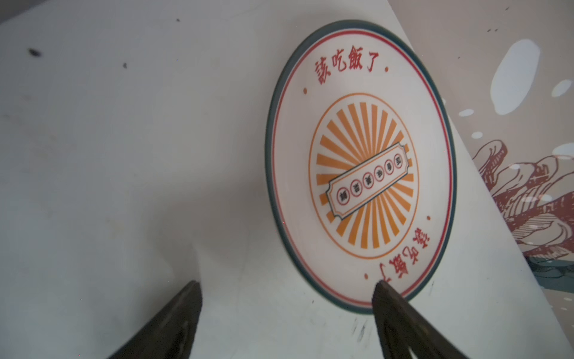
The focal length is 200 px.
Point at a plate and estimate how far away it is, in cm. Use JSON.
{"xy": [361, 167], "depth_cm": 14.7}
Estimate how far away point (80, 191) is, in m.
0.08
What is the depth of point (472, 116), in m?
0.22
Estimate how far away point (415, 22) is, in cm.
18.9
